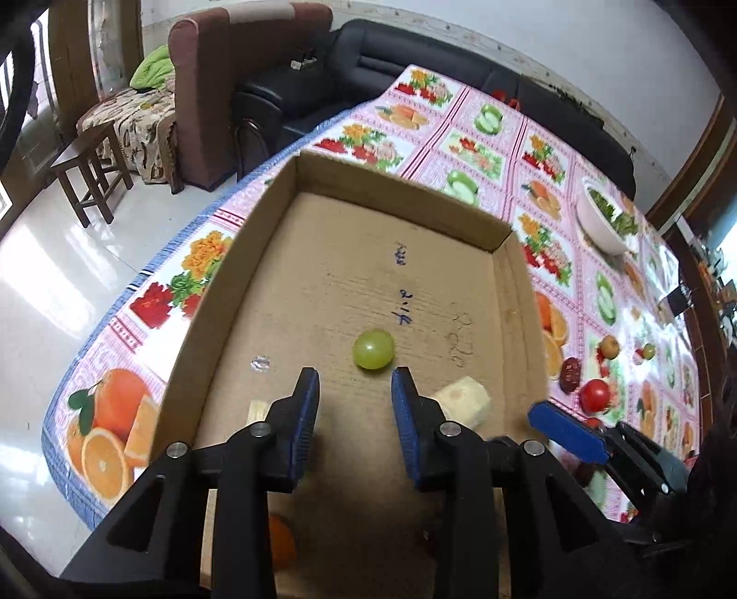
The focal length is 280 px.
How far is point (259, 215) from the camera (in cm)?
17.3
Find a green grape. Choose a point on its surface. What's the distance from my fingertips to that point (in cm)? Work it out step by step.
Where the fingertips would meet: pixel (354, 376), depth ≈ 13.1 cm
Green grape: pixel (373, 349), depth ≈ 15.3 cm
Forward = object depth - fingertip depth = 15.3 - 13.1 = 2.2 cm
Right of the fingertips ≈ 1.1 cm
Down from the fingertips ≈ -0.9 cm
Distance = √(forward² + right² + down²) = √(2.2² + 1.1² + (-0.9)²) = 2.6 cm
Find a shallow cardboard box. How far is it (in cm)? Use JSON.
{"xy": [518, 295], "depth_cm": 20.0}
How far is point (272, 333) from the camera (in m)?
0.16
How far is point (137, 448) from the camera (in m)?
0.11
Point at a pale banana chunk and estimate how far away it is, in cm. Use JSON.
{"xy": [463, 406], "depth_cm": 13.7}
